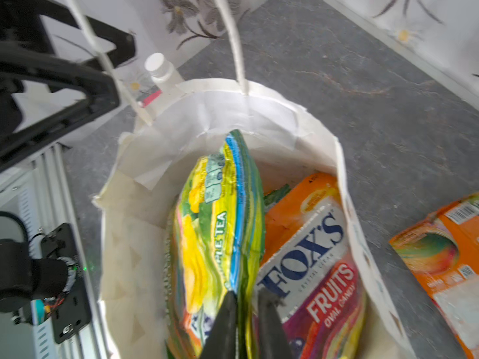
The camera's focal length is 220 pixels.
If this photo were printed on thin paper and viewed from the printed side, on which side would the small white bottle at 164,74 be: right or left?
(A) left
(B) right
(A)
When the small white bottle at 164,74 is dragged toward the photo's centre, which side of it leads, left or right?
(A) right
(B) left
(A)
